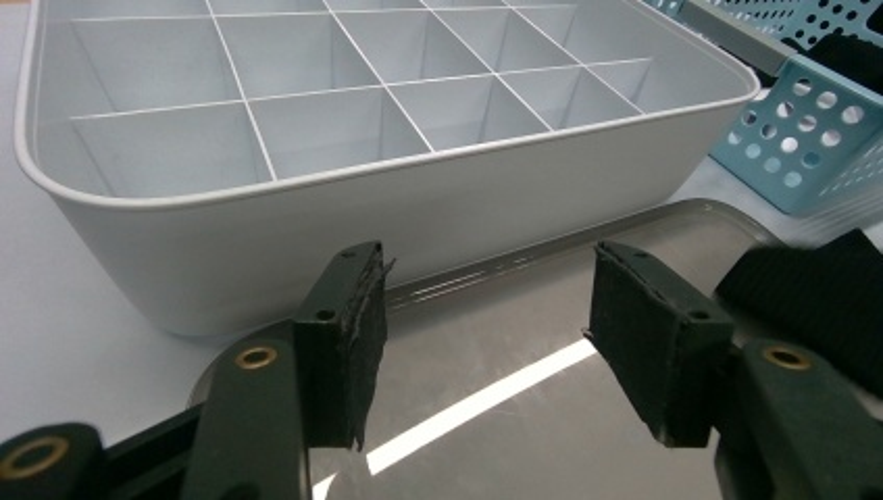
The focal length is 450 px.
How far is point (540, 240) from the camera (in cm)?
22.9
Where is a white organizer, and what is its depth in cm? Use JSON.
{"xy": [344, 196], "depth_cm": 13.9}
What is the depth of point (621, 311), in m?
0.088
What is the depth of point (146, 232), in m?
0.120
